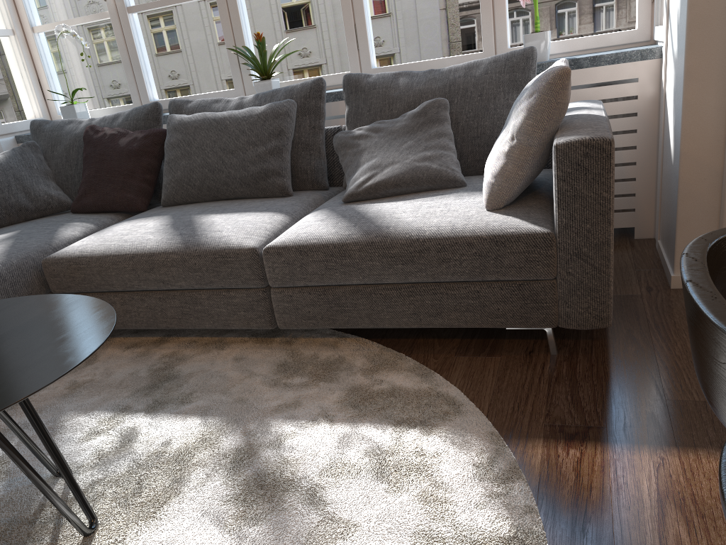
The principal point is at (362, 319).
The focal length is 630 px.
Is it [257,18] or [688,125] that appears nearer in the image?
[688,125]

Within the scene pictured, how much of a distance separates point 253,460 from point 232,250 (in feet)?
2.65

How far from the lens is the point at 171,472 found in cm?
164

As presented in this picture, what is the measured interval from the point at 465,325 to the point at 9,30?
3394mm

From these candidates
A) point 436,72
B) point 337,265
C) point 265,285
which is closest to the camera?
point 337,265

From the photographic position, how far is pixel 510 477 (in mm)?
1431

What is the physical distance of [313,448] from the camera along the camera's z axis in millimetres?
1645

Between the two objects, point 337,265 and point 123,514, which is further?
point 337,265

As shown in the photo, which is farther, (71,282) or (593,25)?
(593,25)

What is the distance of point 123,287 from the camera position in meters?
2.35

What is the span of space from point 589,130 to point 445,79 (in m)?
0.95

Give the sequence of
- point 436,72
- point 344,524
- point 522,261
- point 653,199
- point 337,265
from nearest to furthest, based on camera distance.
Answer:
point 344,524 → point 522,261 → point 337,265 → point 436,72 → point 653,199

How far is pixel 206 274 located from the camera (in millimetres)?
2197

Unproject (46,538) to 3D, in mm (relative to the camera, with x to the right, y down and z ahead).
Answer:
(-735, 509, 1456)

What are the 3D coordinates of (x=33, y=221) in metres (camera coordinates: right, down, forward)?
(-1.57, -0.47, 2.99)

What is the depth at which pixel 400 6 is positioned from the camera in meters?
53.0

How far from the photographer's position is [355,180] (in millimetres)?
2412

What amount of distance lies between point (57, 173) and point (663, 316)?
113 inches

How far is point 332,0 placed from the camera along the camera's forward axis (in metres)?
54.4

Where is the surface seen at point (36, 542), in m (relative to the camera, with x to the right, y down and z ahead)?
(-0.75, 0.51, 1.45)

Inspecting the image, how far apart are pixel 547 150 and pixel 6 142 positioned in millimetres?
3171

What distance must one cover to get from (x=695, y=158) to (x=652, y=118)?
0.64 metres

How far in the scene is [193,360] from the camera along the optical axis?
7.49 feet
